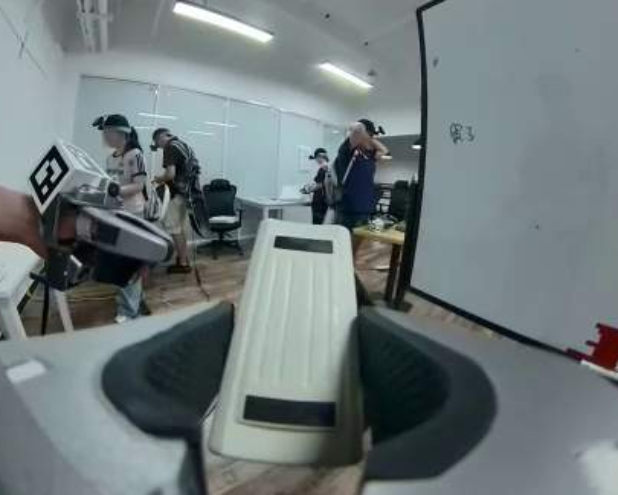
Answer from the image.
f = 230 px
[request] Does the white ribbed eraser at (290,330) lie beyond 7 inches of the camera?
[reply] nope
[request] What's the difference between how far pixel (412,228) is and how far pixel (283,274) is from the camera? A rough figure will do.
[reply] about 24 inches
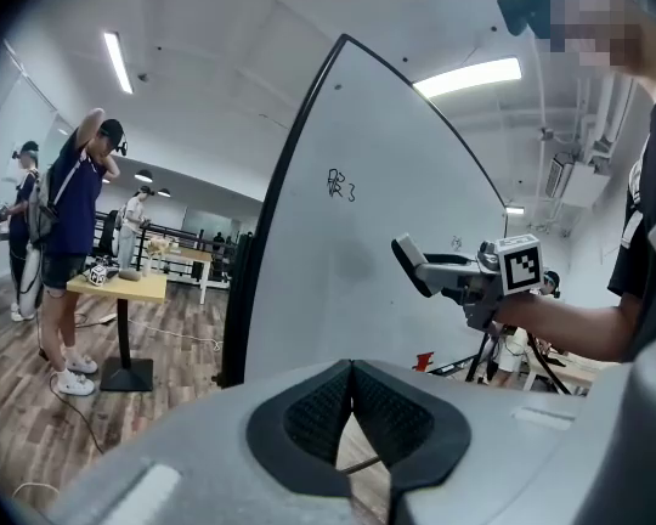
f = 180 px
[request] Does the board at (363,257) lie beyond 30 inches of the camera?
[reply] nope
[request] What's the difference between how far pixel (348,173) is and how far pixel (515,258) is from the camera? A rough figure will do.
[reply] about 8 inches
